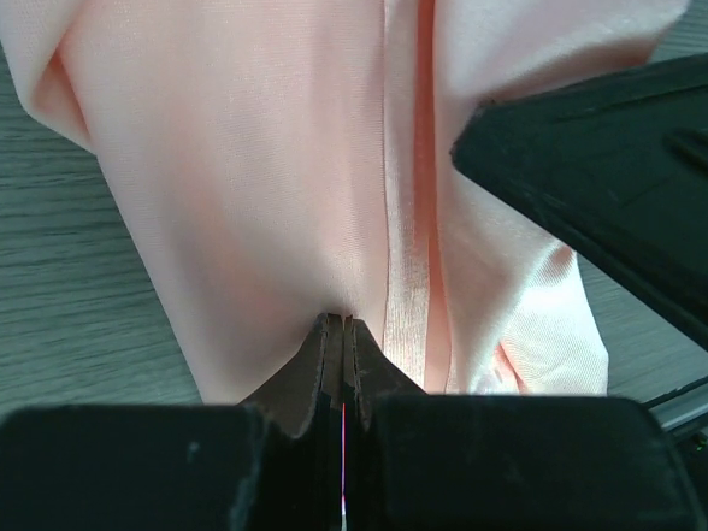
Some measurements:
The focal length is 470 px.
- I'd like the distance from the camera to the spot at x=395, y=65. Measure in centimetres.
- Looks like 12.3cm.
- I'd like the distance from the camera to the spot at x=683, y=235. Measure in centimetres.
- Looks like 8.0cm.
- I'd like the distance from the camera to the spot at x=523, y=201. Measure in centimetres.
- Looks like 9.1cm.
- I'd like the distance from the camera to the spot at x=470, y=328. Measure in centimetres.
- Looks like 15.4cm.
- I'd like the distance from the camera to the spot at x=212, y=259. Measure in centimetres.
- Looks like 12.3cm.
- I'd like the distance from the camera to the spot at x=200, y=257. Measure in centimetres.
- Looks like 12.1cm.
